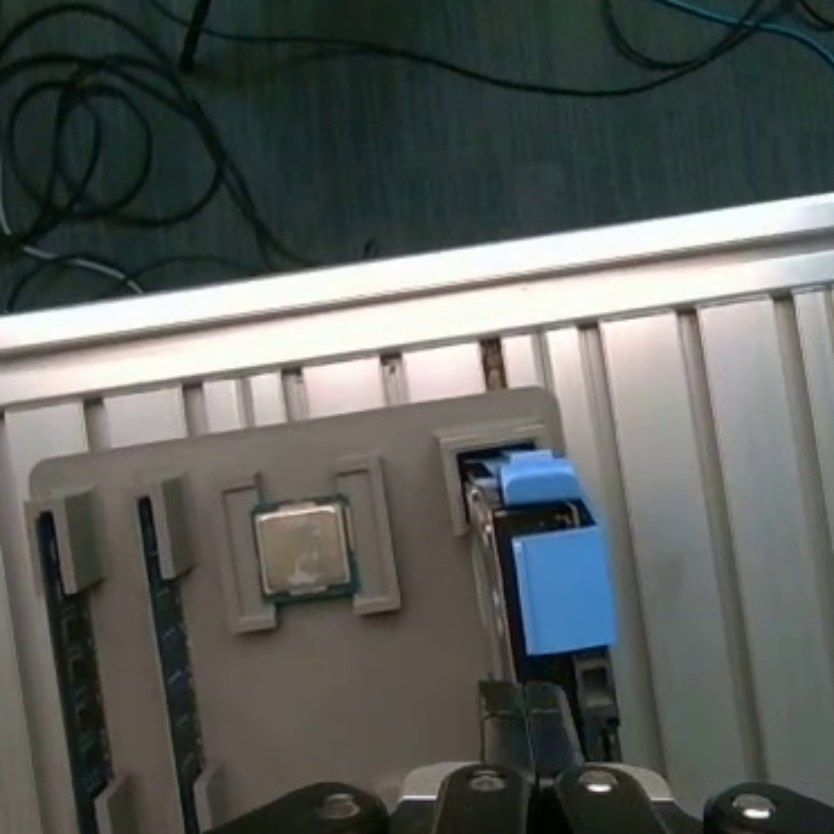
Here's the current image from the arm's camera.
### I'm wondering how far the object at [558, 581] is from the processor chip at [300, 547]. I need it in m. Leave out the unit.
0.162

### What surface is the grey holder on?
A grooved metal table

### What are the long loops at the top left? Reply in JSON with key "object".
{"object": "cables"}

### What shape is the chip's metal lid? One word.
Square

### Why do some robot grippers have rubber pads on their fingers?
Rubber pads add friction, so the gripper can hold things without slipping or squeezing too hard.

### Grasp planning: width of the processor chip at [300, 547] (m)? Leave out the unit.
0.033

